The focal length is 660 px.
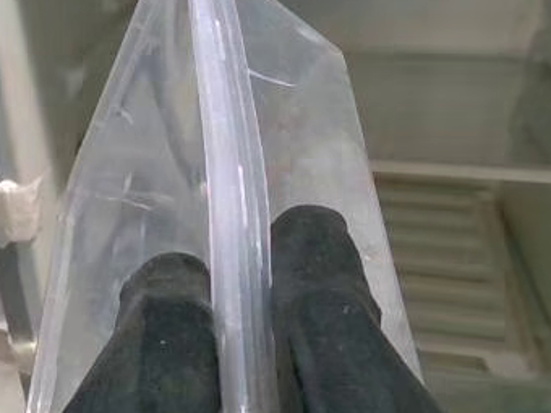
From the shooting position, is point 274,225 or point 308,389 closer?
point 308,389

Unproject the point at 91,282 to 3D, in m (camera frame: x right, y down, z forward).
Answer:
(-0.054, 0.023, 0.187)

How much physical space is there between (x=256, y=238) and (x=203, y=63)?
0.04 m

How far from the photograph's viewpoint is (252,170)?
9.4 cm

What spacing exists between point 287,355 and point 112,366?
19 millimetres

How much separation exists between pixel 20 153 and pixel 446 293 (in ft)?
1.24

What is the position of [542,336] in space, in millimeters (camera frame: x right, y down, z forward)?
(209, 104, 548)

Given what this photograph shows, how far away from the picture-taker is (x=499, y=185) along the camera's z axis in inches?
28.31

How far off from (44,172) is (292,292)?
35.5 centimetres

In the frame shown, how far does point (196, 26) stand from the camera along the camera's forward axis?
11.5 cm

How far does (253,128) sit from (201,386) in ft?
0.15

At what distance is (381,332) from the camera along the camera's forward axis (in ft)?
0.24

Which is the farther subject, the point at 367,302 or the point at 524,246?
the point at 524,246

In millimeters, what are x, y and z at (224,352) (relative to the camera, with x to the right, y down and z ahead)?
(-6, 17, 74)

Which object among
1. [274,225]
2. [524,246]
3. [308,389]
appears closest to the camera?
[308,389]

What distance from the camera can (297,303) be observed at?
0.08 meters

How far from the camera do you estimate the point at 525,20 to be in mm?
651

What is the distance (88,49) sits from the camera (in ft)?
1.49

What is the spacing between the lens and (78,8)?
1.417 feet

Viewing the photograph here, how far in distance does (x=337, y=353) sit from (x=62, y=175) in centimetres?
39.0

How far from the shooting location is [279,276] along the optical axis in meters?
0.08

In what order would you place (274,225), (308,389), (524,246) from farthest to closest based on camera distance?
(524,246)
(274,225)
(308,389)
